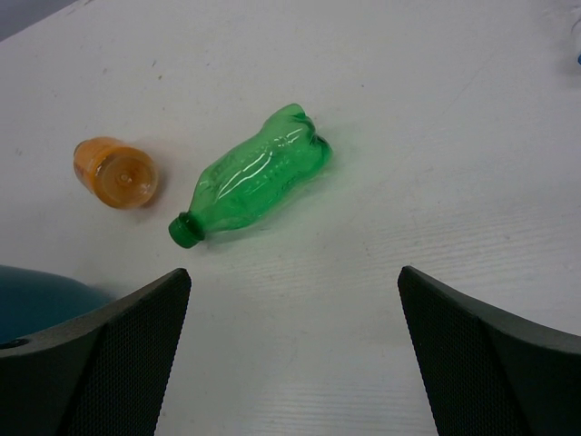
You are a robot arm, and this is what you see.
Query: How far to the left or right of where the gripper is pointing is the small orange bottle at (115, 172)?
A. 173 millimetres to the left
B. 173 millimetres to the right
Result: A
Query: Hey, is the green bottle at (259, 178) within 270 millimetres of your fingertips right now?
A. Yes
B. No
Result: A
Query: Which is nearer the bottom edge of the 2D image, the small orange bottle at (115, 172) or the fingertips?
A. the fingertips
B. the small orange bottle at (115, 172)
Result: A
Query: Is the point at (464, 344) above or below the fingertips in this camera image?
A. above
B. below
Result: B
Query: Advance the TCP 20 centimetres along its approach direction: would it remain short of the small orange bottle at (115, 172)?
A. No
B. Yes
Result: A
